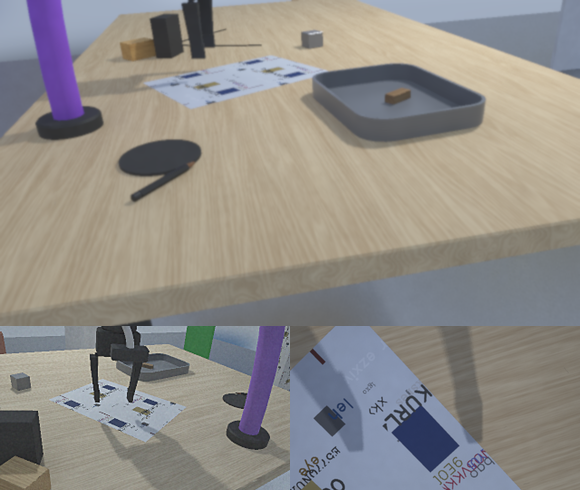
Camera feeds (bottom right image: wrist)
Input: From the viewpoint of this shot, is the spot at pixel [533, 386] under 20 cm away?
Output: Yes
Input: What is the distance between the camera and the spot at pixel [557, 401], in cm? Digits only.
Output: 16.6
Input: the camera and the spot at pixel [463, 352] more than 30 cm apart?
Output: No
